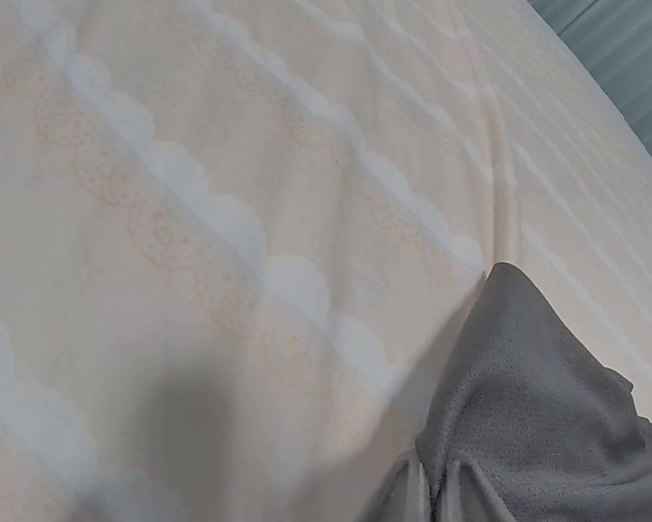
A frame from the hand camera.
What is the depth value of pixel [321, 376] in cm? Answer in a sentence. From the lens, pixel [321, 376] is about 10.5 cm away.
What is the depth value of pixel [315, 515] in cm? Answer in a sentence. From the lens, pixel [315, 515] is about 8.6 cm away.
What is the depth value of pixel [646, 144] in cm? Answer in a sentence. From the lens, pixel [646, 144] is about 100.7 cm away.
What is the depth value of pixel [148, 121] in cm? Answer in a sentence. From the lens, pixel [148, 121] is about 11.9 cm away.
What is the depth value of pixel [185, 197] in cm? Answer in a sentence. From the lens, pixel [185, 197] is about 11.4 cm away.
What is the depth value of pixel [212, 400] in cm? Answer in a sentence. From the lens, pixel [212, 400] is about 9.1 cm away.
